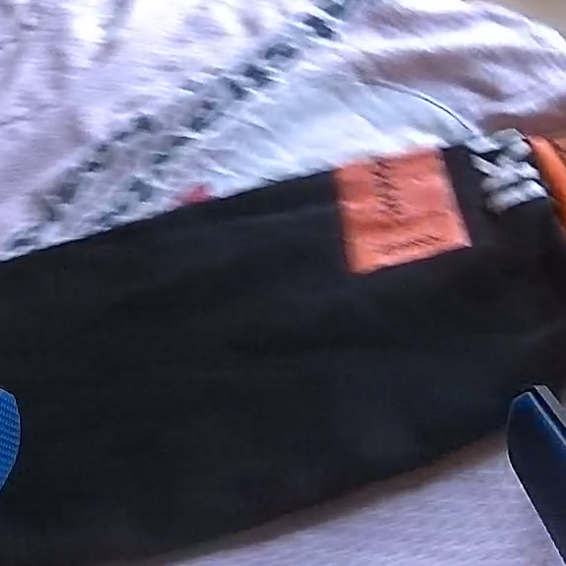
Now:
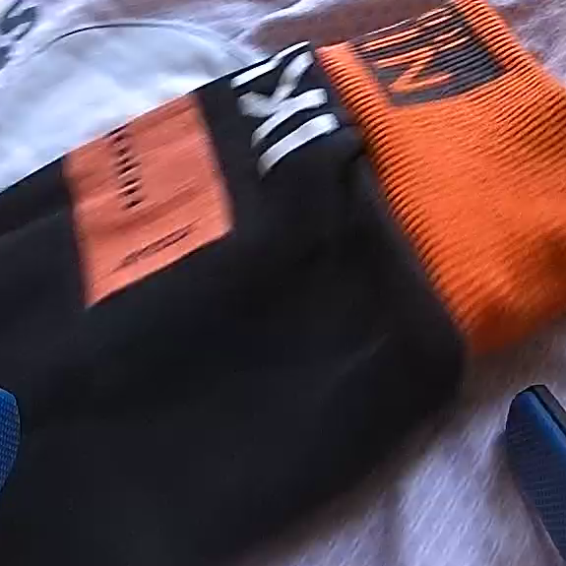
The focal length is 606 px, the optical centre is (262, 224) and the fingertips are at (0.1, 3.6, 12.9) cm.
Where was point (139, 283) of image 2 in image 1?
[396, 266]
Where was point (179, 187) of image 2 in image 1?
[427, 208]
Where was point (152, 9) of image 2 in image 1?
[402, 78]
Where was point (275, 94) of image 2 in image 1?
[497, 161]
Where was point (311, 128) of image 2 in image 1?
[529, 190]
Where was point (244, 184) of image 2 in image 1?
[476, 215]
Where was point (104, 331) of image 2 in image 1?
[364, 293]
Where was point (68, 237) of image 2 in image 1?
[335, 225]
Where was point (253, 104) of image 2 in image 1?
[482, 165]
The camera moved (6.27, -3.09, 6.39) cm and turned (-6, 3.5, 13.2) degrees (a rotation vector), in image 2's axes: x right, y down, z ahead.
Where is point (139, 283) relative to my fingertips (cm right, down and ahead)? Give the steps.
In image 1: (396, 266)
Lens distortion: small
With the camera's turn undone = (396, 266) rotated by (6, -3.5, -13.2) degrees = (357, 176)
Parallax in x = 357 - 139 = 218 px
Pixels from centre = 357 - 262 = 95 px
Depth = (focal length * move right - pixels from centre * move ahead) / parallax = (606 * 6.27 - 95 * 6.39) / 218 = (3799.62 - 607.05) / 218 = 3192.57 / 218 = 14.6 cm
Right of the camera = (x - centre x) * depth / focal length = (139 - 262) * 14.6 / 606 = -3.0 cm
Down from the camera = (y - centre y) * depth / focal length = (283 - 224) * 14.6 / 606 = 1.4 cm
Offset = (right, down, depth) - fingertips = (-3.0, 1.4, 14.6) - (0.1, 3.6, 12.9) = (-3.1, -2.2, 1.7) cm
Between the fingers? no
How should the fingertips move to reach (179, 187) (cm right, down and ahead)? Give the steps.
In image 1: (427, 208)
Lens distortion: small
With the camera's turn undone = (427, 208) rotated by (6, -3.5, -13.2) degrees = (375, 112)
Parallax in x = 375 - 179 = 196 px
Pixels from centre = 375 - 262 = 113 px
Depth = (focal length * move right - pixels from centre * move ahead) / parallax = (606 * 6.27 - 113 * 6.39) / 196 = (3799.62 - 722.07) / 196 = 3077.55 / 196 = 15.7 cm
Right of the camera = (x - centre x) * depth / focal length = (179 - 262) * 15.7 / 606 = -2.2 cm
Down from the camera = (y - centre y) * depth / focal length = (187 - 224) * 15.7 / 606 = -1.0 cm
Offset = (right, down, depth) - fingertips = (-2.2, -1.0, 15.7) - (0.1, 3.6, 12.9) = (-2.3, -4.6, 2.8) cm
Between the fingers? no
